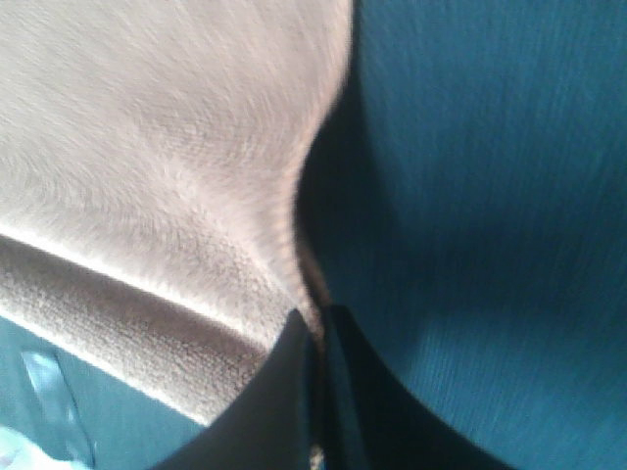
- farther from camera (the surface at (191, 172) vs the surface at (584, 179)): the surface at (191, 172)
- lens-to-surface at (266, 64) distance: 5.2 inches
- more distant: the surface at (86, 224) or the surface at (464, 263): the surface at (86, 224)
- camera-to-surface at (212, 69) distance: 5.4 inches
- the surface at (464, 263) to the surface at (86, 224) straight line: 5.0 inches
- the surface at (409, 136) depth from viewpoint: 4.8 inches
